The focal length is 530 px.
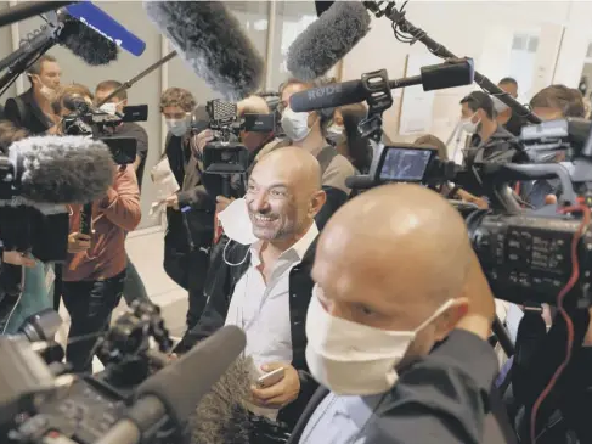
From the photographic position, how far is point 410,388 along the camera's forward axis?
2.23ft

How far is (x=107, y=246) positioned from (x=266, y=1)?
11.9ft

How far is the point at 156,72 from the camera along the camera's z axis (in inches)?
170

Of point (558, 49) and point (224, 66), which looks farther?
point (558, 49)

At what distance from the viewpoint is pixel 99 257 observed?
1.99 meters

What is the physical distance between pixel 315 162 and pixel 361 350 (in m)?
0.82

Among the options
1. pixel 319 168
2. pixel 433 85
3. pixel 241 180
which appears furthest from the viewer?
pixel 241 180

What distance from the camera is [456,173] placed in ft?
3.07

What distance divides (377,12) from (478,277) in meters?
0.93

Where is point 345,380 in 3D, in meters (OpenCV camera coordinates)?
(0.07, 0.22, 0.76)

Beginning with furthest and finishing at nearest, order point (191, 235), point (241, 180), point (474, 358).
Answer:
point (191, 235) → point (241, 180) → point (474, 358)

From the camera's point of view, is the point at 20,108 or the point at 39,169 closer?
the point at 39,169

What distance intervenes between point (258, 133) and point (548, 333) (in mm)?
1830

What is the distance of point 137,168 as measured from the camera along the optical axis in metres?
2.58

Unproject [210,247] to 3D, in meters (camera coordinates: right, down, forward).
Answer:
(-0.37, 0.11, 2.34)

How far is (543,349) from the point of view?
85cm

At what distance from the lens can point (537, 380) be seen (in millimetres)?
867

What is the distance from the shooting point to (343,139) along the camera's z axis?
2.65 m

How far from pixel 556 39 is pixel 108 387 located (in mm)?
8049

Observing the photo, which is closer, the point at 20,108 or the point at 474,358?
the point at 474,358

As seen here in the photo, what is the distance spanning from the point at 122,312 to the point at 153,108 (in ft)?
13.8

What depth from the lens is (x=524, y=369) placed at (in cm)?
89

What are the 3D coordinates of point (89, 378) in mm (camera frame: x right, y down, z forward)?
(-199, 151, 510)
